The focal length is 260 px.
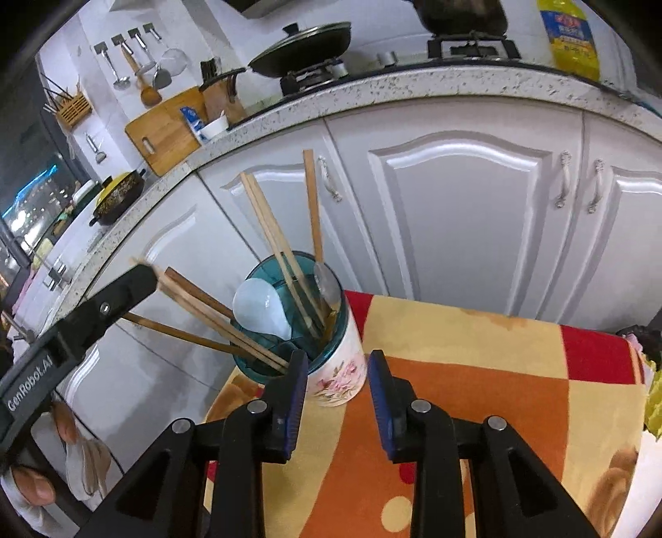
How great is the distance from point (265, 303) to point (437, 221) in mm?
378

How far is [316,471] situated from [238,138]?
595 mm

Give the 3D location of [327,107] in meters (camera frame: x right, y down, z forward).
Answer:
(-0.010, -0.299, 0.331)

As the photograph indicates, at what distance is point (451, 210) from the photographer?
16.77 inches

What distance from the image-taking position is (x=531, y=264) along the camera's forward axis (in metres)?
0.421

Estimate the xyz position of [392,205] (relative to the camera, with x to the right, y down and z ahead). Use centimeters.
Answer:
(11.7, -17.6, 48.3)

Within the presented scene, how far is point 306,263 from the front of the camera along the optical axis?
0.243 m

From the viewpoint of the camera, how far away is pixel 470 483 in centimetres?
16.8

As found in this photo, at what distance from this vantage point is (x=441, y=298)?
65.0cm

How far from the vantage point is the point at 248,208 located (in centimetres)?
67.0

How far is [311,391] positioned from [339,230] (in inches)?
18.14

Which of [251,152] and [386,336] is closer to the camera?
[386,336]

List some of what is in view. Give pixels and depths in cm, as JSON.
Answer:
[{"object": "blanket-covered tabletop", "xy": [476, 373], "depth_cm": 23.8}, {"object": "white spoon", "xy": [261, 309], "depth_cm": 25.1}]

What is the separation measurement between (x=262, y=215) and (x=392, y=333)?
0.206 m

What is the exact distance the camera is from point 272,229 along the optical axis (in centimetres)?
23.1

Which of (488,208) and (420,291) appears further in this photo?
(420,291)

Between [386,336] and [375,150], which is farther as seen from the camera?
[375,150]

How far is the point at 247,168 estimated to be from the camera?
535mm
